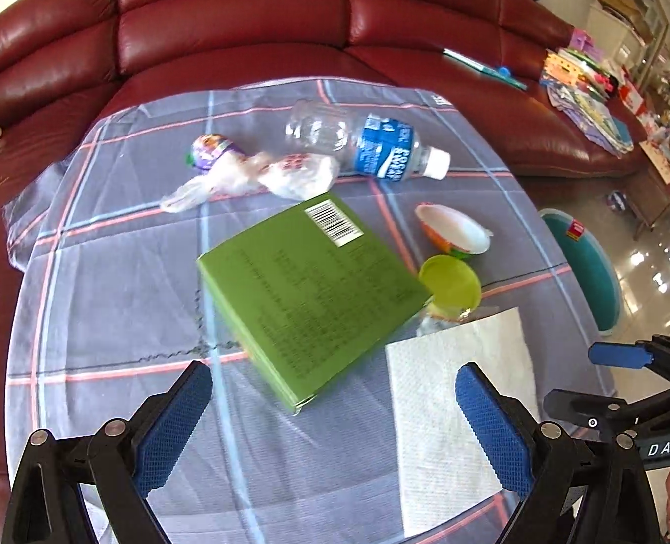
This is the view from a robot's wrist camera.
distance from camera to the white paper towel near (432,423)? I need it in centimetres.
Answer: 18.4
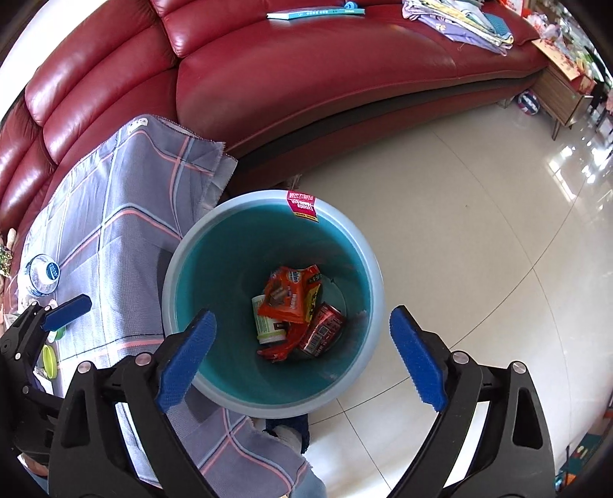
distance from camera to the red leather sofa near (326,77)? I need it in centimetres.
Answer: 38.3
